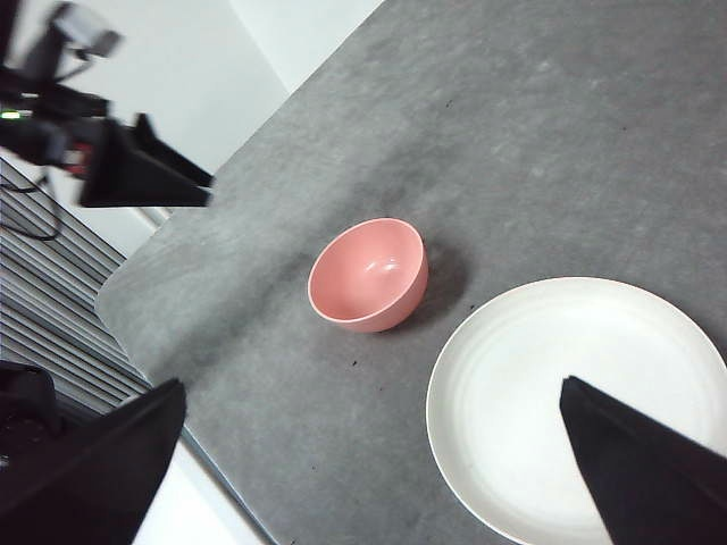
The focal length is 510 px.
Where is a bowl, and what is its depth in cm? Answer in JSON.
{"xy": [367, 281], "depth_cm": 53.4}
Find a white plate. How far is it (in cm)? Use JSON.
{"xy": [498, 439], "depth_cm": 37.6}
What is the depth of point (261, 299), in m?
0.604
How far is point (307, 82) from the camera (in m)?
0.902
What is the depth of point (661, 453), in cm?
8.5
